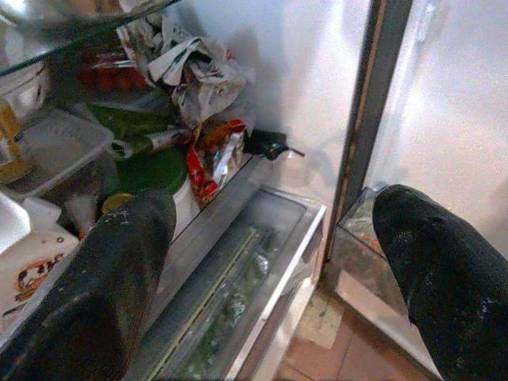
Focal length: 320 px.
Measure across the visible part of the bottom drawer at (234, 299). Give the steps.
Physical span ≈ 13.9 cm
Opposite edges: (193, 273), (266, 319)
Span in pixels = sqrt((266 - 193)^2 + (319 - 273)^2) = 86 px
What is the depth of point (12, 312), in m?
0.254
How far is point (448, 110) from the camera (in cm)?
35.5
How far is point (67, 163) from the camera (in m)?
0.334
